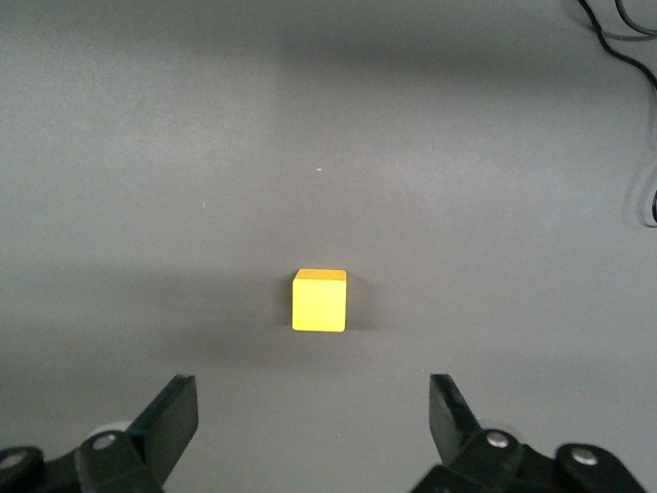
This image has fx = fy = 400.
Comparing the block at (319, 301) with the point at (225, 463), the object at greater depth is the point at (225, 463).
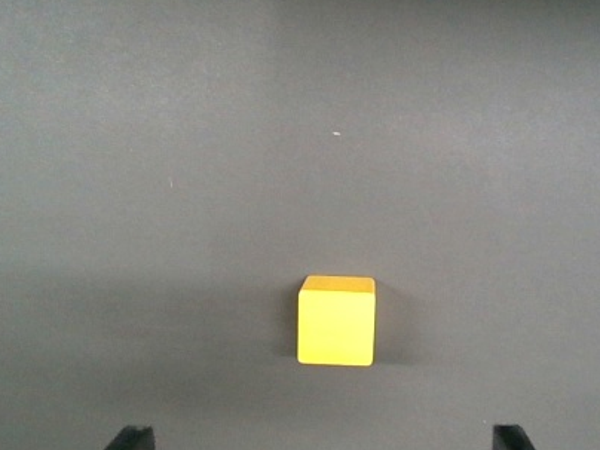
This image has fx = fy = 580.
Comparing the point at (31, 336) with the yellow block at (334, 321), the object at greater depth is the point at (31, 336).
